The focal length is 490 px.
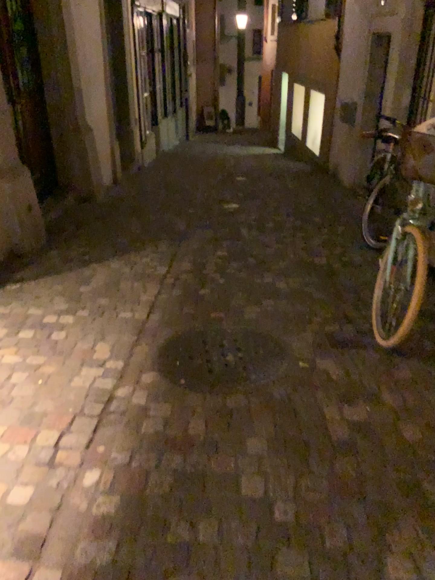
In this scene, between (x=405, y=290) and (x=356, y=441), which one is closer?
(x=356, y=441)

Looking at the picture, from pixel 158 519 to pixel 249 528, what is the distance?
291 millimetres

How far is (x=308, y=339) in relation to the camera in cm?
268

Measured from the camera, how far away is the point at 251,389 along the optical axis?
2234mm

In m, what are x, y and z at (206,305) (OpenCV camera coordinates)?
(-0.07, 0.14, 3.12)

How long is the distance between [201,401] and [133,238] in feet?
8.53

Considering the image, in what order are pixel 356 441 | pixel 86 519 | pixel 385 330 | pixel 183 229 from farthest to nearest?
1. pixel 183 229
2. pixel 385 330
3. pixel 356 441
4. pixel 86 519

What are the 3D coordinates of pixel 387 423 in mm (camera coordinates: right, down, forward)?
(687, 563, 1957)

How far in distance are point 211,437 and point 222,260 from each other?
2.14 meters

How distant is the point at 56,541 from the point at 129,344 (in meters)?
1.25

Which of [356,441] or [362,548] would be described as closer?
[362,548]

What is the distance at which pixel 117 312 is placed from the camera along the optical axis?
3.02 m

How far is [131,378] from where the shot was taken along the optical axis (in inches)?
91.7

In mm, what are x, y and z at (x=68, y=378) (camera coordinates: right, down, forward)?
(-705, 449, 2307)

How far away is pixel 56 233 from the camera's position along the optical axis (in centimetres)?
460

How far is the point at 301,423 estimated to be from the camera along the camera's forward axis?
1979 millimetres

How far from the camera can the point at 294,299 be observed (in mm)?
3193

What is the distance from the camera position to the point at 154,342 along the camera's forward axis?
2684 mm

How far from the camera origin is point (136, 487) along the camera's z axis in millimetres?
1696

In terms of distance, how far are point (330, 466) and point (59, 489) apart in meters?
0.96

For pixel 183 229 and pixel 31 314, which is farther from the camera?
pixel 183 229

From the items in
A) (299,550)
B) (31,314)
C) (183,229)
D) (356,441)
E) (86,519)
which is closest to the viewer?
(299,550)

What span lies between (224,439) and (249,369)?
1.83ft
